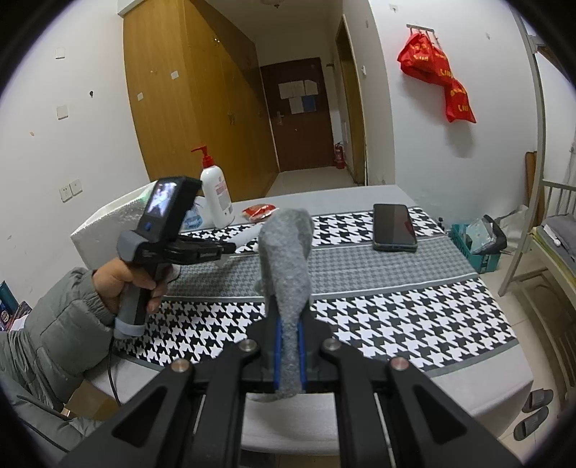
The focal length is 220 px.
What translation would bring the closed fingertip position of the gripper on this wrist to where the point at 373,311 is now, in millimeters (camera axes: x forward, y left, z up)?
(114, -101, -43)

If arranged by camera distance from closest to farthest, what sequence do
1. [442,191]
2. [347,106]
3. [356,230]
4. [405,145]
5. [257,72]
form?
1. [356,230]
2. [405,145]
3. [442,191]
4. [347,106]
5. [257,72]

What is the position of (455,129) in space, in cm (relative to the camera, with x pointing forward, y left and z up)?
(97.8, -108.8, 75.4)

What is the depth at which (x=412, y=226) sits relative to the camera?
1.172ft

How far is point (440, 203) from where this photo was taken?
1.277 metres

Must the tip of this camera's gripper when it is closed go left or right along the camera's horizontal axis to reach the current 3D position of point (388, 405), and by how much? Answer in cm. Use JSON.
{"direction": "right", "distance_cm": 3.4}

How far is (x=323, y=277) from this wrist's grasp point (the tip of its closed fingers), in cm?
19.1

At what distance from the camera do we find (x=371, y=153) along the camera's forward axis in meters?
1.748

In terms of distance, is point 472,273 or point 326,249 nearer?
point 472,273

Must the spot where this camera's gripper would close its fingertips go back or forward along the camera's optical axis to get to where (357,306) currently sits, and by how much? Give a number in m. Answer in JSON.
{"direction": "forward", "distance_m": 0.125}

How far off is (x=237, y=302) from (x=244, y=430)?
17.9cm

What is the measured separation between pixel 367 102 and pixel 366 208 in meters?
1.582

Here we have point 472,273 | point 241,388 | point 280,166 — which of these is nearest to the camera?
point 241,388

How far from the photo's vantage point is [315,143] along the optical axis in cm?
362.5

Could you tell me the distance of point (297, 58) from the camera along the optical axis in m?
2.770

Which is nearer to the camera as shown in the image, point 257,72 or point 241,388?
point 241,388

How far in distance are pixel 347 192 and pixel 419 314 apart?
0.417m

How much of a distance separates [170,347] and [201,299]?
0.093 meters

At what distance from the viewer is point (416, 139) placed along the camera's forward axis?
1.083 metres

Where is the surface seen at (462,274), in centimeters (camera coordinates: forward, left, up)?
(25.0, -25.8, -4.4)

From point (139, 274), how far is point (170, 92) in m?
1.637

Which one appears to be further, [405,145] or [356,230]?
[405,145]

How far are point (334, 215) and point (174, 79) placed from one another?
5.169 feet

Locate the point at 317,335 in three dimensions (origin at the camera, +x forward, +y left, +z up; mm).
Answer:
(88, -12, -38)

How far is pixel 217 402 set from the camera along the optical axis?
0.051 m

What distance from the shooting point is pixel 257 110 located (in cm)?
277.8

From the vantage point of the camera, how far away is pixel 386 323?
224 millimetres
